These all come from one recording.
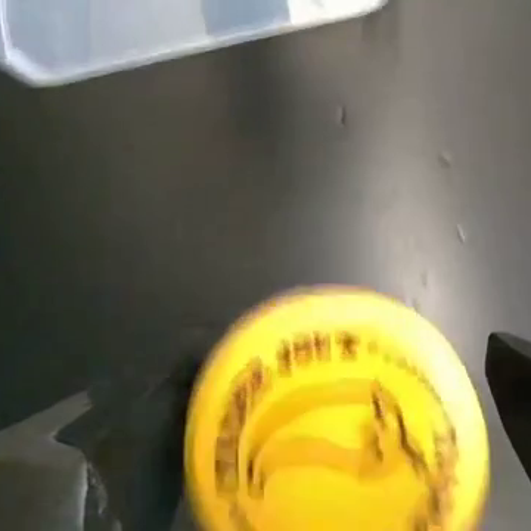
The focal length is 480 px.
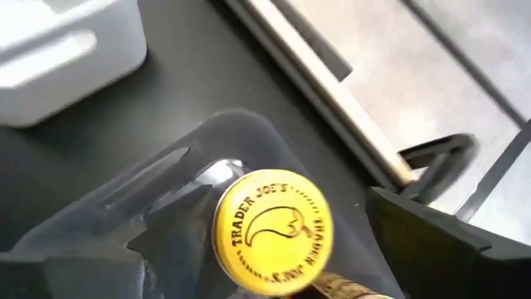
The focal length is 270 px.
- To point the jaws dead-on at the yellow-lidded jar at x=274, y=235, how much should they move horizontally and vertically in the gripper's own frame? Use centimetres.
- Left 0.9 centimeters; down 0.3 centimeters.
